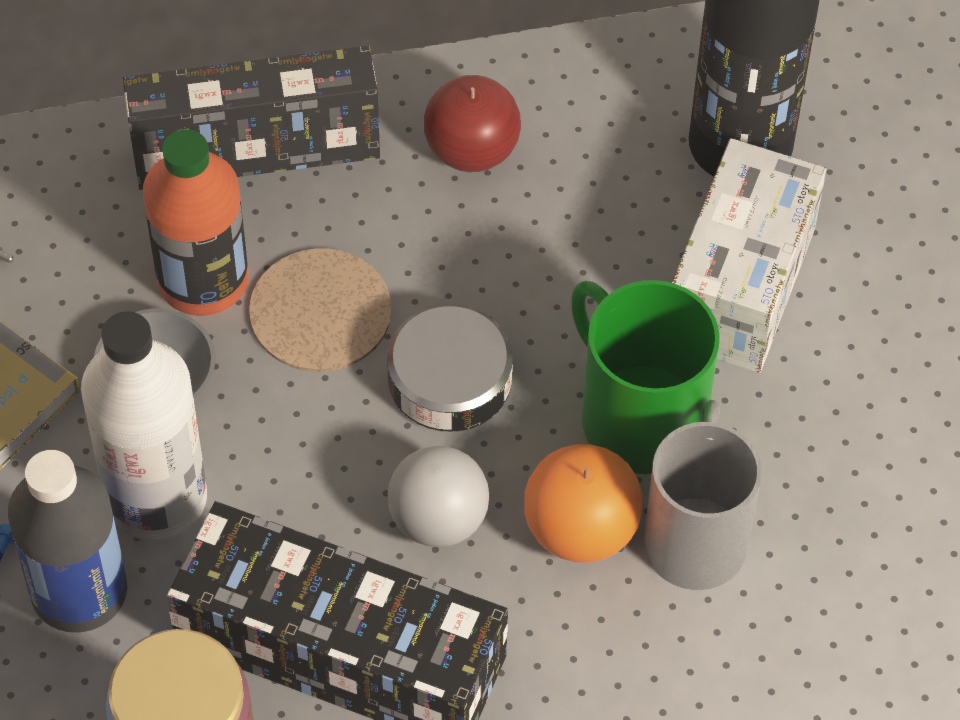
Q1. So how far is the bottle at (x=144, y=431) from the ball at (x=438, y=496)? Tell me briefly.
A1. It's about 0.20 meters.

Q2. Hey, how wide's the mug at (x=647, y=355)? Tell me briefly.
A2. Best guess: 0.08 meters.

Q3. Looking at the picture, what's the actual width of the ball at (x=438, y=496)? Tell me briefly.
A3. I'd say 0.07 meters.

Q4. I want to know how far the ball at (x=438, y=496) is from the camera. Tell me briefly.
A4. Close to 1.89 meters.

